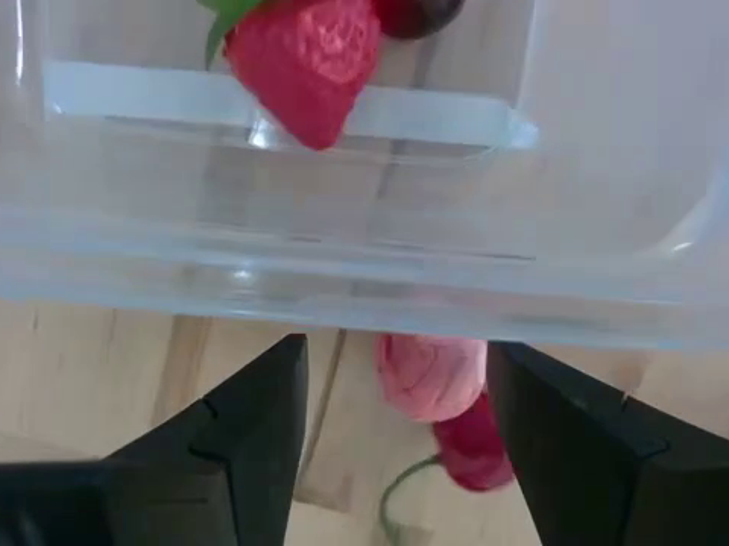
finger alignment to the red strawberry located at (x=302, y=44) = Left: 22 mm and up: 63 mm.
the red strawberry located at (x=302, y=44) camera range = 91 mm.
